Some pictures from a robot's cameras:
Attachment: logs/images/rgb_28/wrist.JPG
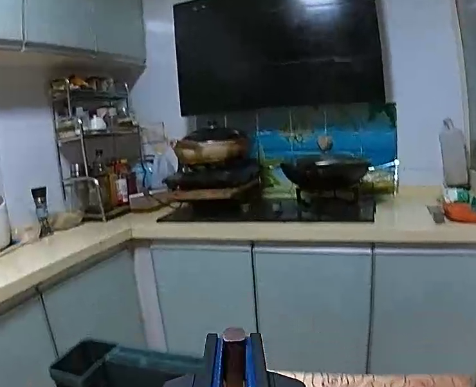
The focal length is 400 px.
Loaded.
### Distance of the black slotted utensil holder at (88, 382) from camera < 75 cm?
Yes.

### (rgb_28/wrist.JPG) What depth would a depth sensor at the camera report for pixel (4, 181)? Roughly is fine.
~125 cm.

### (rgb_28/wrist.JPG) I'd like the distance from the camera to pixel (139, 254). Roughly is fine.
~134 cm.

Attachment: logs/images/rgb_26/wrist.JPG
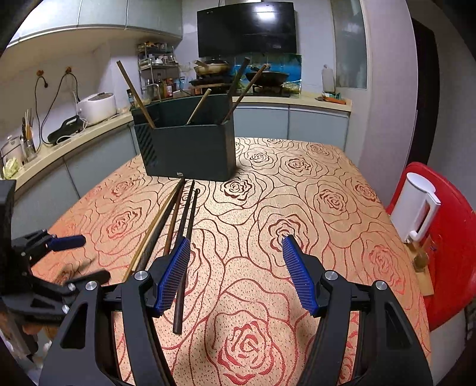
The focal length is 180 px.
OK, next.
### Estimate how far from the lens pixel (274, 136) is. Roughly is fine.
~111 cm.

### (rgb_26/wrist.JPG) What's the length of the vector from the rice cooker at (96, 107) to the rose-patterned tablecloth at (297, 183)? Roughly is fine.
~122 cm.

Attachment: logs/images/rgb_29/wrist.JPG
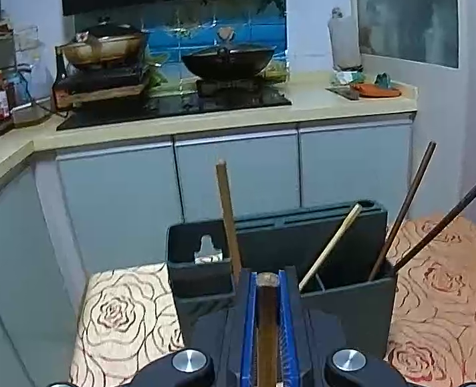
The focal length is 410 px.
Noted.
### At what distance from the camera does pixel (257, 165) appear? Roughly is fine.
~122 cm.

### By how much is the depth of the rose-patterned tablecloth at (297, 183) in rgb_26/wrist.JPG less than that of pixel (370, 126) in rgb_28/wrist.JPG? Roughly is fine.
121 cm.

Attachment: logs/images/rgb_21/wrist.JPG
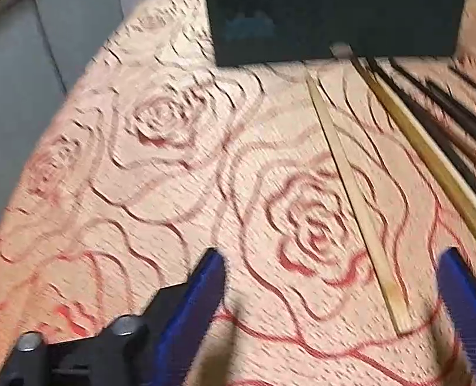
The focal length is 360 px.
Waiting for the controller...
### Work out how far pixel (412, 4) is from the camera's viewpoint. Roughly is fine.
~22 cm.

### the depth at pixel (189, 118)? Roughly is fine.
~24 cm.

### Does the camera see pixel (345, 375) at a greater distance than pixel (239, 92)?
No.

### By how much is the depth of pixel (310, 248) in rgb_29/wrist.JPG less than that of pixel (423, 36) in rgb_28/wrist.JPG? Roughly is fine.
102 cm.

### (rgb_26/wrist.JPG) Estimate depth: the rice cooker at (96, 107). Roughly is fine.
~80 cm.

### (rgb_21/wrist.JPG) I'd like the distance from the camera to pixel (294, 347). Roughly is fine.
~13 cm.

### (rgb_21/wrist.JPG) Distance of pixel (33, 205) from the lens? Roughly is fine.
~21 cm.

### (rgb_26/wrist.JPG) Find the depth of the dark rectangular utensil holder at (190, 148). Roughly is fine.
~33 cm.

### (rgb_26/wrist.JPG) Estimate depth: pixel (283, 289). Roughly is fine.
~17 cm.

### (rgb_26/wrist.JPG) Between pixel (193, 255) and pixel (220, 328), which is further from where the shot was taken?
Pixel (193, 255).

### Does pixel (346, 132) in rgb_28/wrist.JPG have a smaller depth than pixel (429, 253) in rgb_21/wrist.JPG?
No.

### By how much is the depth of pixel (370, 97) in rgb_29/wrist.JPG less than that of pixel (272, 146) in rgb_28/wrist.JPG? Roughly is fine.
44 cm.

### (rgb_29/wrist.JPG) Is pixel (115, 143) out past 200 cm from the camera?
No.

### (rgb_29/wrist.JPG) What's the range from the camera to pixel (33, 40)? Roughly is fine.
~149 cm.

